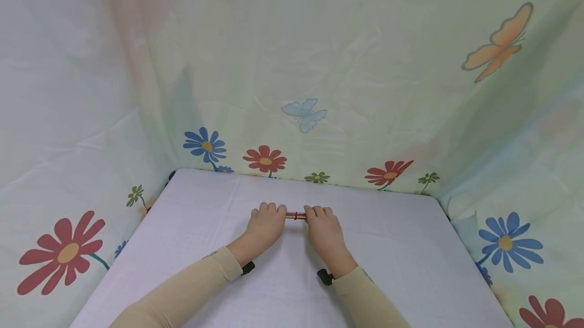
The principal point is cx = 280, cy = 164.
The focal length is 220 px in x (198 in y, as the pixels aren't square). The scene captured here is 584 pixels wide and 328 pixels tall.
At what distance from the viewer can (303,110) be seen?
22.74 inches

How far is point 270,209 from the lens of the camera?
0.58 metres

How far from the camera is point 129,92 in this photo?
52.4 cm

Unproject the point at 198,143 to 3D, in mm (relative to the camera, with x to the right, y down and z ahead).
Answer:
(-282, -80, 746)

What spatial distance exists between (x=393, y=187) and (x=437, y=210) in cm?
17.2

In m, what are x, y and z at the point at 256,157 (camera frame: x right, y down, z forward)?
(-0.084, -0.027, 0.750)

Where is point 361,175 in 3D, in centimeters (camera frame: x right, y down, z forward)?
(28.7, 4.3, 76.9)

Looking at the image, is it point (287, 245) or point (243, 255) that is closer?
point (243, 255)

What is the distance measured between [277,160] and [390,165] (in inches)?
14.39

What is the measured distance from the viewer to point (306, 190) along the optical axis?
2.687 ft

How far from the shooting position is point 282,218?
0.56 meters

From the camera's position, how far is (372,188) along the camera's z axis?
82.9cm

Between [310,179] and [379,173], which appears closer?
[379,173]

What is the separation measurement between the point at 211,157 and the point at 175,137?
13.6 centimetres

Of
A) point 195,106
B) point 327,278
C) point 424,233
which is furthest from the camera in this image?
point 424,233

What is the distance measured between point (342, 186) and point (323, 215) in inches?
12.18

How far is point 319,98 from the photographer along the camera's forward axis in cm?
55.0

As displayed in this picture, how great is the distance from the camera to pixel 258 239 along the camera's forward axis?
0.50 meters

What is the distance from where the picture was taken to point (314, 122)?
2.001 ft

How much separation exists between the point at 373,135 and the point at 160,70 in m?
0.58

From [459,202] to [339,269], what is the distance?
0.57 meters

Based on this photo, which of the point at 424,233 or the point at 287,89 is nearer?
the point at 287,89

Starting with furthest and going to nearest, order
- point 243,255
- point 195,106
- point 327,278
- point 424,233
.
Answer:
point 424,233, point 195,106, point 327,278, point 243,255
